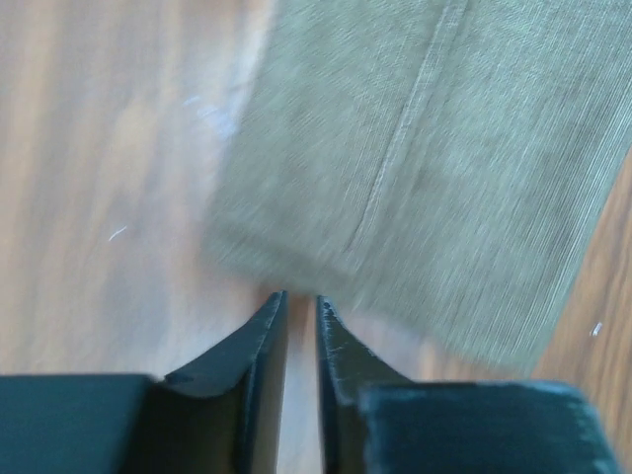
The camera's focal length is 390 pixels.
In the left-right direction, how far is the cloth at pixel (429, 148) from the fingers in cm? Roughly is fine. Say it as you would aloud. -> Right: six centimetres
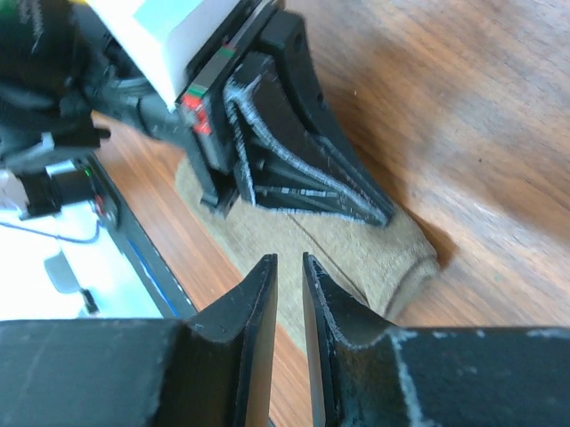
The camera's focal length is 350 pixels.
In the left-right direction, how far is the cloth at pixel (383, 266) from the fingers in cm? Roughly is fine. Say it as you would aloud. -> Right: six centimetres
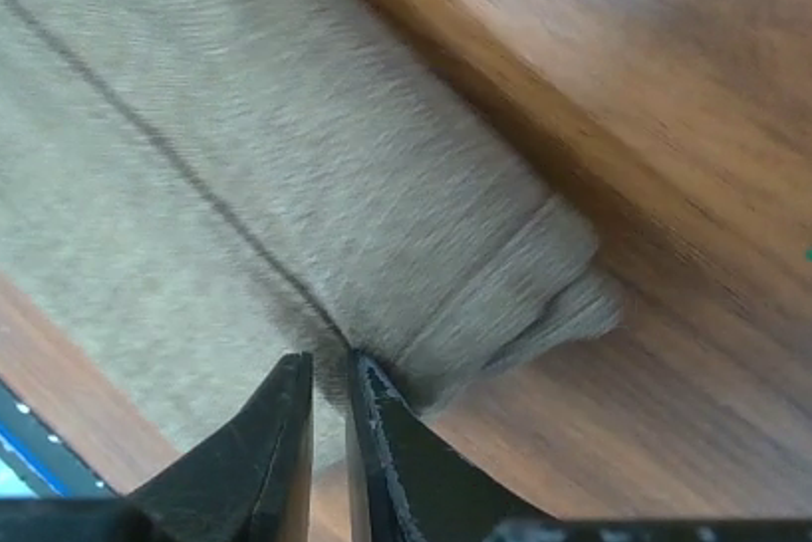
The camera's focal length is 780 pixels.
In the left-right direction, how far is the cloth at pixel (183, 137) from the fingers in cm? Roughly is fine. Say it as you would aloud. -> Left: three centimetres
